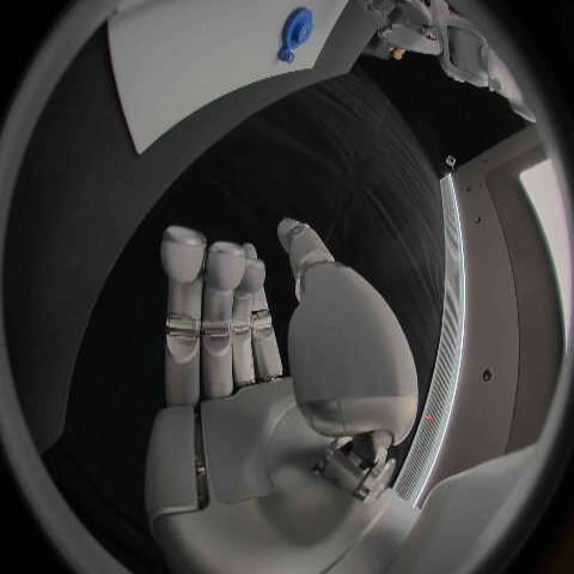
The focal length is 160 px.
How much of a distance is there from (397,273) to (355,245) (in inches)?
15.92

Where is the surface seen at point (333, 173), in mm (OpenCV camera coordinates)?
(292, -526, 823)

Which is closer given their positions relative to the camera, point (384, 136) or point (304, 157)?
point (304, 157)

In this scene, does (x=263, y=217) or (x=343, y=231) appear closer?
(x=263, y=217)

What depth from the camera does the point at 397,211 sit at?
103.8cm

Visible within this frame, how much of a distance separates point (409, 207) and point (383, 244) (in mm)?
669

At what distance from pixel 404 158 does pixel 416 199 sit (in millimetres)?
458

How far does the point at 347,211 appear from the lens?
32.59 inches

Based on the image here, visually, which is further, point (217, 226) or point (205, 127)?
point (217, 226)

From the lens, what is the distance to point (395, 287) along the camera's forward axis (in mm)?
868

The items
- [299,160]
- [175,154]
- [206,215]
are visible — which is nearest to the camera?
[175,154]

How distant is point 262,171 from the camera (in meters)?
0.642

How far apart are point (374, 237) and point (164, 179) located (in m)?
1.036

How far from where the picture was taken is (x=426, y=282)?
1068mm

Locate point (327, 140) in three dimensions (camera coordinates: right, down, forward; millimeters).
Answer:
(285, -752, 849)

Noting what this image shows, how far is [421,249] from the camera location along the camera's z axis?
3.657 ft

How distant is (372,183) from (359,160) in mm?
162

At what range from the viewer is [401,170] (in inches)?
47.52

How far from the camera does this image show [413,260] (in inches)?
40.46

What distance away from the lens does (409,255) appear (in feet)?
3.332

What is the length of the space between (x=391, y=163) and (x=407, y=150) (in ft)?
2.584

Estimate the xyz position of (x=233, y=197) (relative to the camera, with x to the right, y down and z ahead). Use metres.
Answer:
(-0.189, -0.279, 0.577)

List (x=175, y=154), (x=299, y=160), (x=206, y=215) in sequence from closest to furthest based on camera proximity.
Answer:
1. (x=175, y=154)
2. (x=206, y=215)
3. (x=299, y=160)
